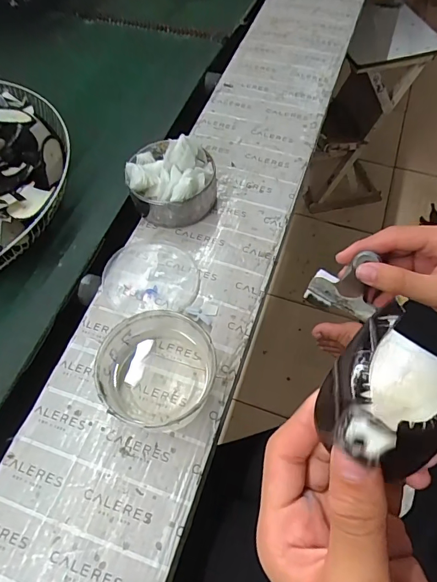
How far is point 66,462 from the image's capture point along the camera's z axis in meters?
0.419

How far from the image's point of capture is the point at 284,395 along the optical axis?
4.332 ft

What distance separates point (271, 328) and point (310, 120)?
2.823 ft

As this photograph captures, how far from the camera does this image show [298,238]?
5.389ft

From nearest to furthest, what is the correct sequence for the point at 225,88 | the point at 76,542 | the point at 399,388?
the point at 399,388, the point at 76,542, the point at 225,88

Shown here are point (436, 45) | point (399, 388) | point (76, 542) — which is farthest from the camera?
point (436, 45)

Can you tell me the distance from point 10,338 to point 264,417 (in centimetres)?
92.9

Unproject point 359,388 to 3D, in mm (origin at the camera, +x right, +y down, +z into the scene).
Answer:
(58, 40, 170)

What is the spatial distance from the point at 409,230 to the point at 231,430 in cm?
105.1

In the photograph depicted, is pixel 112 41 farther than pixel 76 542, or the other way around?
pixel 112 41

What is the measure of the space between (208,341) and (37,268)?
0.930 feet

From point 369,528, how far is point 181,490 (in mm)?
289

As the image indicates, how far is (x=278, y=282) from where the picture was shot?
1558 mm

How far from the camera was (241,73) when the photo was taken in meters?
0.768

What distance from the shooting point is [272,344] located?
1420 millimetres

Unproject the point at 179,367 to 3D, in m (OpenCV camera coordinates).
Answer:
(-0.043, 0.085, 0.458)

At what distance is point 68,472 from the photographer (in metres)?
0.415

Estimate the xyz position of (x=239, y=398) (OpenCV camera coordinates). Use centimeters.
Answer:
(6.5, 34.0, 130.5)

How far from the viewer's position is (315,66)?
773 millimetres

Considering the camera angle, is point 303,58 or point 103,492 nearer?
point 103,492

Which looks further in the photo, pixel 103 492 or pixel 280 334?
pixel 280 334

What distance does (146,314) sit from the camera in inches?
17.16

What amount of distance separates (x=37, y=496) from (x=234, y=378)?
22.9 centimetres
